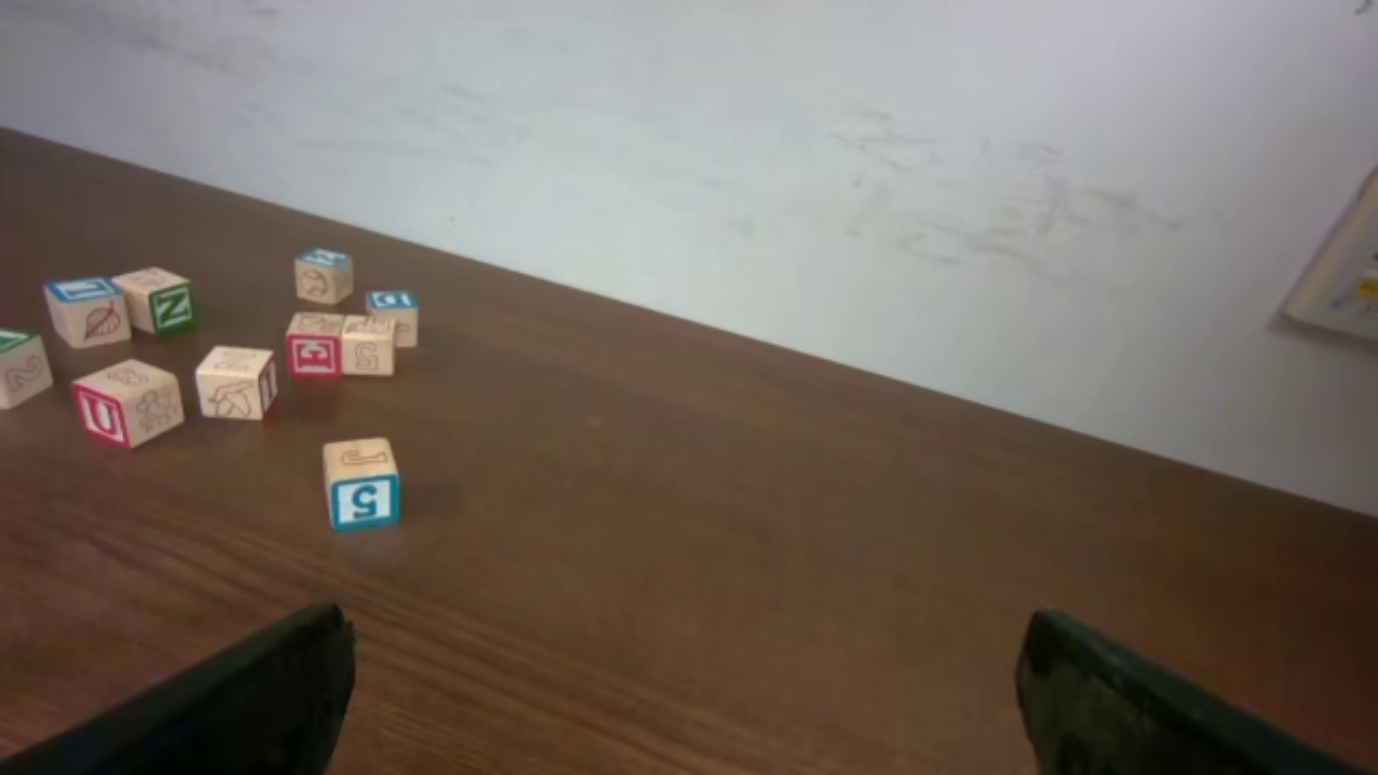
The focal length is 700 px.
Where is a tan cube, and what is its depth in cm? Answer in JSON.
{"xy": [237, 373], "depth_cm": 37.4}
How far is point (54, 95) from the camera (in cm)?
68.5
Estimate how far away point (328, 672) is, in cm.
8.9
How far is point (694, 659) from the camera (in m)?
0.307
